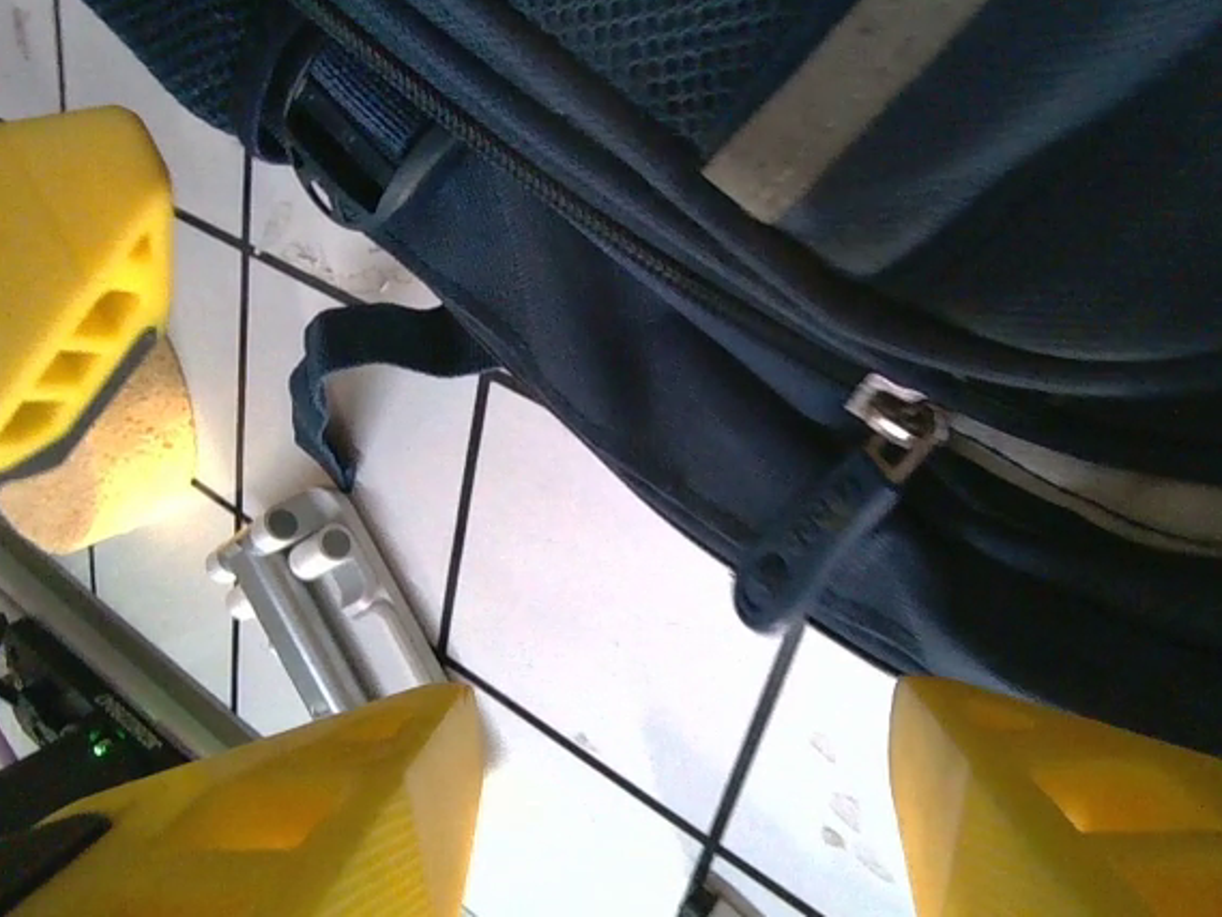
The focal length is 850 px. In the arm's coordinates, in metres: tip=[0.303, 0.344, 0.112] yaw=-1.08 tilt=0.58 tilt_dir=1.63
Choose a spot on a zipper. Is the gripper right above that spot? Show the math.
Zipper: at (789, 563)
Spot straight below the gripper: (797, 607)
Error right in the image ≈ -0.002 m
Error up in the image ≈ 0.007 m
Image right, in the arm's axes = (cos(yaw), sin(yaw)) = (cos(-1.08), sin(-1.08)) = (0.471, -0.882)
Image up, in the arm's axes = (-sin(yaw), cos(yaw)) = (0.882, 0.471)
Move = error right × image right + error up × image up = -0.002 × (0.471, -0.882) + 0.007 × (0.882, 0.471) = (0.005, 0.005) m
Target = tip + move = (0.303, 0.344) + (0.005, 0.005) = (0.308, 0.349) m
Length of the move = √(0.005² + 0.005²) = 0.007 m
Lined up (within 0.02 m)? 0.007 < 0.02, so yes
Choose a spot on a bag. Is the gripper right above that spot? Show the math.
Bag: at (905, 220)
Spot straight below the gripper: (797, 607)
Error right in the image ≈ 0.018 m
Error up in the image ≈ 0.054 m
Image right, in the arm's axes = (cos(yaw), sin(yaw)) = (cos(-1.08), sin(-1.08)) = (0.471, -0.882)
Image up, in the arm's axes = (-sin(yaw), cos(yaw)) = (0.882, 0.471)
Move = error right × image right + error up × image up = 0.018 × (0.471, -0.882) + 0.054 × (0.882, 0.471) = (0.056, 0.010) m
Target = tip + move = (0.303, 0.344) + (0.056, 0.010) = (0.359, 0.354) m
Length of the move = √(0.056² + 0.010²) = 0.057 m
Lined up (within 0.02 m)? 0.057 ≥ 0.02, so no
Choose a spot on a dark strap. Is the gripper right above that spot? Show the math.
Dark strap: at (366, 336)
Spot straight below the gripper: (797, 607)
Error right in the image ≈ -0.129 m
Error up in the image ≈ 0.027 m
Image right, in the arm's axes = (cos(yaw), sin(yaw)) = (cos(-1.08), sin(-1.08)) = (0.471, -0.882)
Image up, in the arm's axes = (-sin(yaw), cos(yaw)) = (0.882, 0.471)
Move = error right × image right + error up × image up = -0.129 × (0.471, -0.882) + 0.027 × (0.882, 0.471) = (-0.037, 0.126) m
Target = tip + move = (0.303, 0.344) + (-0.037, 0.126) = (0.266, 0.470) m
Length of the move = √((-0.037)² + 0.126²) = 0.131 m
Lined up (within 0.02 m)? 0.131 ≥ 0.02, so no
